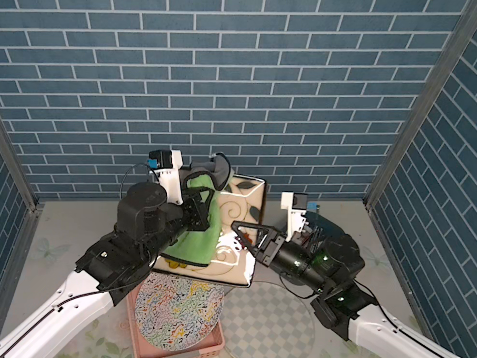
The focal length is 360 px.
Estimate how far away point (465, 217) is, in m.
0.855
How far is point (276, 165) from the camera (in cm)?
116.4
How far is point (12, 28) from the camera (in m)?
0.843
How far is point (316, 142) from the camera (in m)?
1.088
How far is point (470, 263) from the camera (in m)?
0.837
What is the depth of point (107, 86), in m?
0.952
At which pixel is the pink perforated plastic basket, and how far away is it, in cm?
(145, 355), 88.3 cm
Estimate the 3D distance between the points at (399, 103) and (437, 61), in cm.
12.6
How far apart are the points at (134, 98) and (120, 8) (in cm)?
22.1
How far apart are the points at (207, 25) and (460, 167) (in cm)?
70.1
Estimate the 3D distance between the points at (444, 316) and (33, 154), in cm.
125.7
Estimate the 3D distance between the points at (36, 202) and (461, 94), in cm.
128.6
